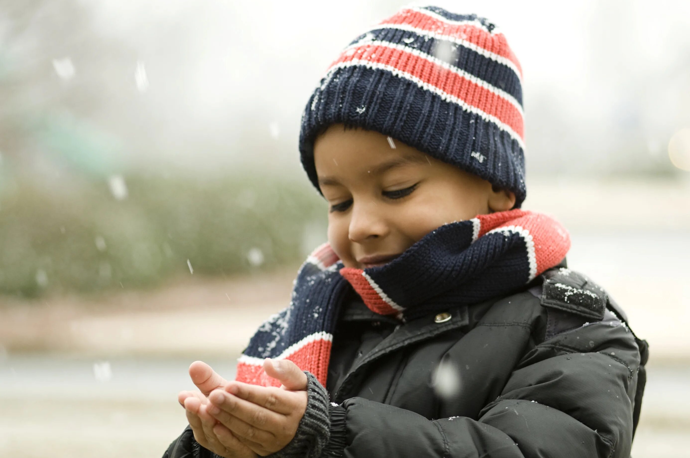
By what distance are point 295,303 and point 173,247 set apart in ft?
26.3

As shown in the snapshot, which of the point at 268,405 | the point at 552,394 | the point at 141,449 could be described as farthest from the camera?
the point at 141,449

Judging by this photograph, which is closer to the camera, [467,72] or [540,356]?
[540,356]

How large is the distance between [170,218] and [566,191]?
6141mm

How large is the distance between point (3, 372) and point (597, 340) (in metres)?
6.66

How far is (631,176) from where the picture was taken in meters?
11.6

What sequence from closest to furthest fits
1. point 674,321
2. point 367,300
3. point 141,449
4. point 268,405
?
1. point 268,405
2. point 367,300
3. point 141,449
4. point 674,321

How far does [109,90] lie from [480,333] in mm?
9471

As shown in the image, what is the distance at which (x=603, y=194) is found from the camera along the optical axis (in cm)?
1119

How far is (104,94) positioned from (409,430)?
9.65 meters

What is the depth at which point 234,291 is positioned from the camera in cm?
973

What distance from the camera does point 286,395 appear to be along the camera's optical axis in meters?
1.08

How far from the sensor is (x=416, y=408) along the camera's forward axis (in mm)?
1393

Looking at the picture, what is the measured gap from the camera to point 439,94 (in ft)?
5.66

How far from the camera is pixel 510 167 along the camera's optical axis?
1749 mm

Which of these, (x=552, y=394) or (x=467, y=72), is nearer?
(x=552, y=394)

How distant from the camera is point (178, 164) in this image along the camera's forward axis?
10.3 m

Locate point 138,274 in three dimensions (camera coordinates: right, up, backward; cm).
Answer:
(-277, -61, -936)

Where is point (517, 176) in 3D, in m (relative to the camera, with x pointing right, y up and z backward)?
(0.44, 0.14, -1.78)

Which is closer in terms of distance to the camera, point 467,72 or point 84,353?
point 467,72

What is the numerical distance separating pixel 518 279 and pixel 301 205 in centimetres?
862

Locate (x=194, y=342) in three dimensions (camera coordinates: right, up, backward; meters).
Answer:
(-1.66, -1.26, -7.70)

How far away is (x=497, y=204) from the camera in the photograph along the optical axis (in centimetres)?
177
